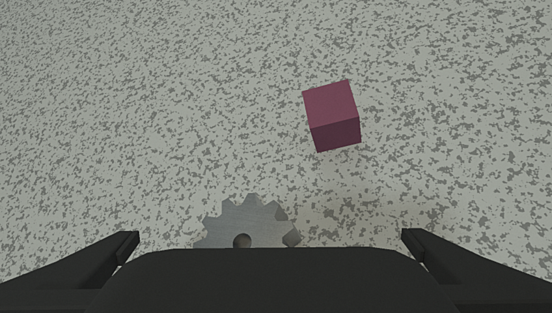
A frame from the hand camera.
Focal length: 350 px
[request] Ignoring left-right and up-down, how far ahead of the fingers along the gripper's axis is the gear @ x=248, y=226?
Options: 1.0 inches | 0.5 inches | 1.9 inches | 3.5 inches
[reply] 1.9 inches
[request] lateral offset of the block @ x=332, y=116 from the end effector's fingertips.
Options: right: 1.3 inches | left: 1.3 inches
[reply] right: 1.3 inches
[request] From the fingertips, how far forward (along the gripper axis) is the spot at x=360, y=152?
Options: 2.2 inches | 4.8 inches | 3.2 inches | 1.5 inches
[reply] 3.2 inches
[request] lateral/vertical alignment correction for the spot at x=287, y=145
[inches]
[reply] right: 0.4 inches; up: 0.3 inches
